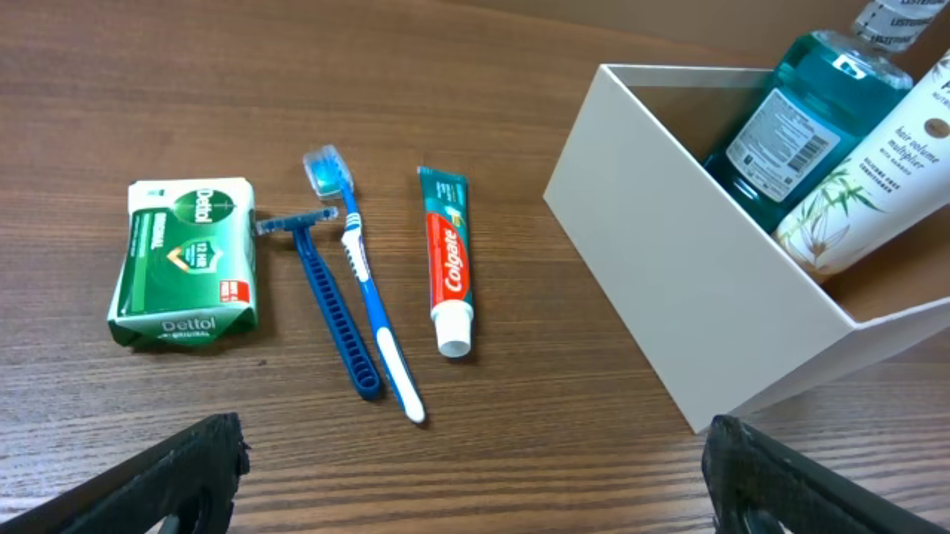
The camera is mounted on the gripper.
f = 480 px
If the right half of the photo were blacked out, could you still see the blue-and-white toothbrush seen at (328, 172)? yes
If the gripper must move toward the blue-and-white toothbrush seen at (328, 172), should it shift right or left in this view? left
